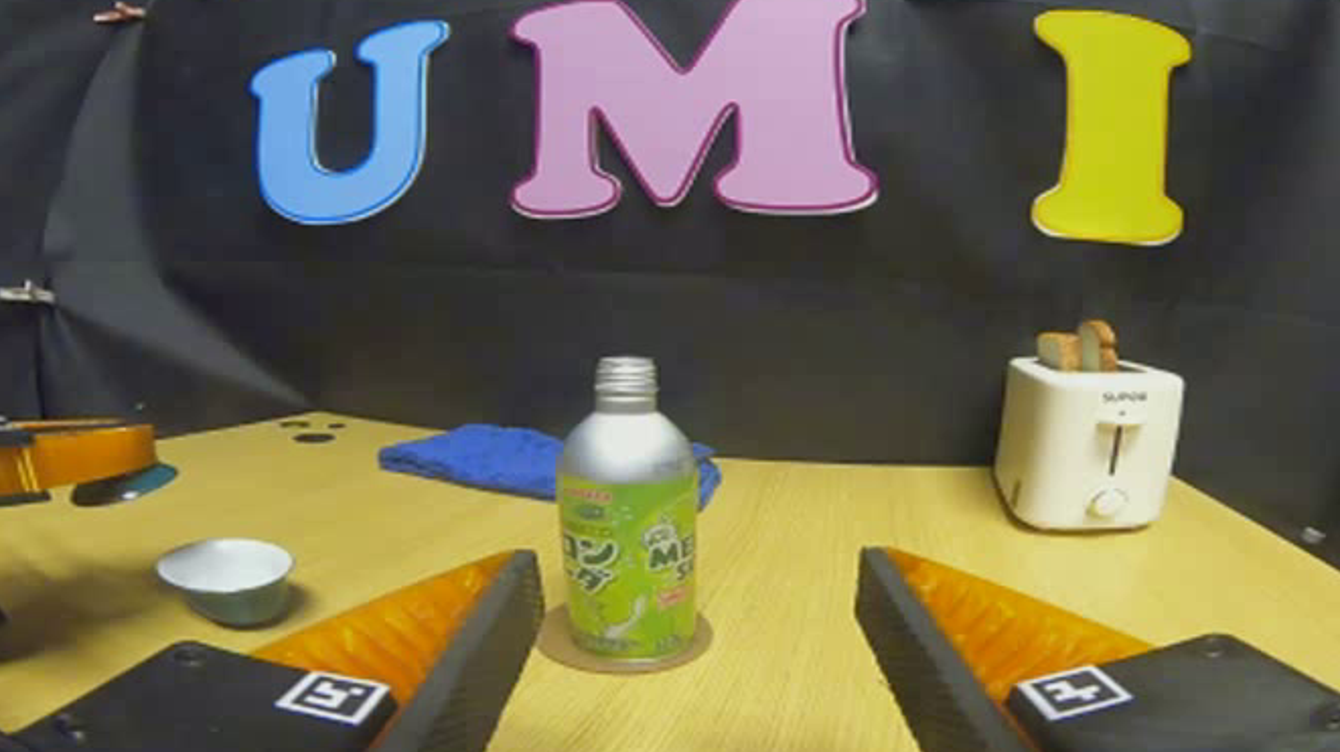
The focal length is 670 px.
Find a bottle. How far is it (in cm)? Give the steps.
Pixel: (625, 459)
Opposite edges: (558, 509), (698, 509)
Span in the image = 698 - 558 = 140 px
Physical span ~ 7.3 cm
Depth = focal length * physical span / span in the image = 670 * 7.3 / 140 = 34.9 cm
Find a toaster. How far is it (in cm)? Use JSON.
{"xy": [1085, 418], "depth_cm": 47.4}
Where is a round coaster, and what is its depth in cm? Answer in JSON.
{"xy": [625, 667], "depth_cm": 32.4}
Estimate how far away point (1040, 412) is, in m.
0.510
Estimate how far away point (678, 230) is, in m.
0.747
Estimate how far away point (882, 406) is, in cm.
72.6
